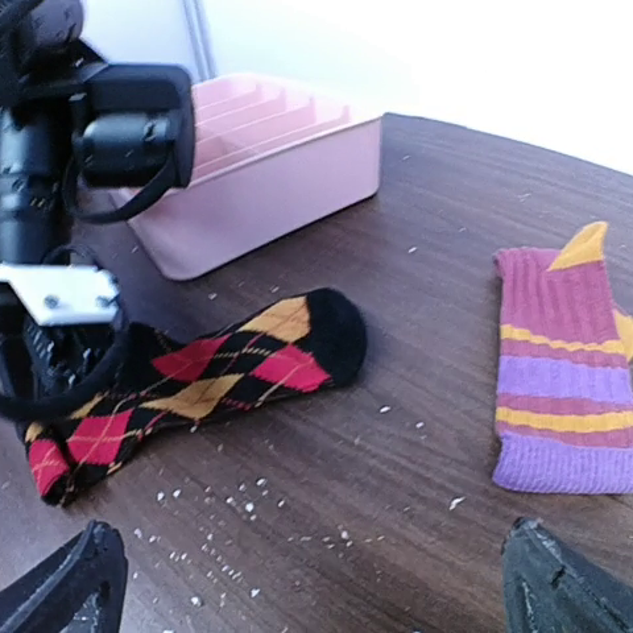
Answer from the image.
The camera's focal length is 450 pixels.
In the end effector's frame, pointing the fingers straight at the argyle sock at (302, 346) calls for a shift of 3 mm to the left and 40 mm down.
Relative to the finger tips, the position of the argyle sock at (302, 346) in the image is higher.
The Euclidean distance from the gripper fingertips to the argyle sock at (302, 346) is 182 mm.
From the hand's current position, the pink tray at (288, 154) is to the left.
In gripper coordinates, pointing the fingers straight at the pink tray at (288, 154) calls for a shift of 15 mm to the left and 67 mm up.
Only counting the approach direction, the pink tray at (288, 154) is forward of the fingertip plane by 286 mm.
